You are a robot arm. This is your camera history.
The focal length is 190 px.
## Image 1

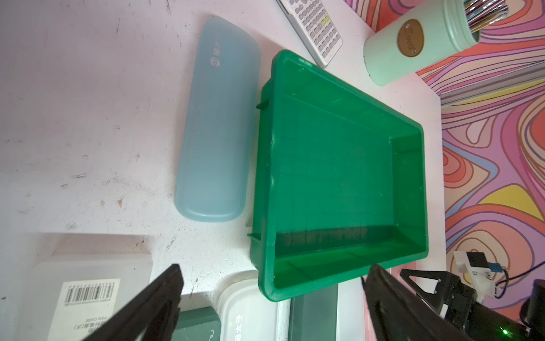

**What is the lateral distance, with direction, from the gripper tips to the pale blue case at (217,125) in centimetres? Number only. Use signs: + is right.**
-6.1

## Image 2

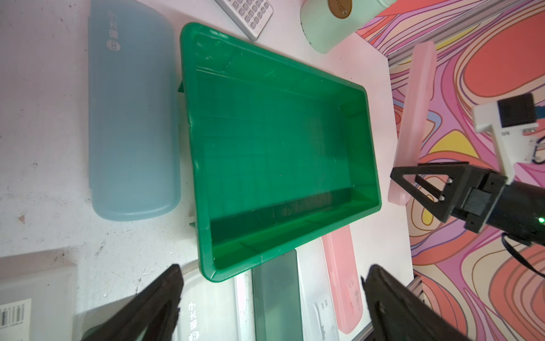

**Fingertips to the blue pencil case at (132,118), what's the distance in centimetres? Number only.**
19.6

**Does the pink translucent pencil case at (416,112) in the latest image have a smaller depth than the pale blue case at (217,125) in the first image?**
No.

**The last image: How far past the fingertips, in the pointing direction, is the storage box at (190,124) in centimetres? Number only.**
11.8

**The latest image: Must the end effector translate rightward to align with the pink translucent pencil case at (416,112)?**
Yes.

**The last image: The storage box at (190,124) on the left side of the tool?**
Yes.

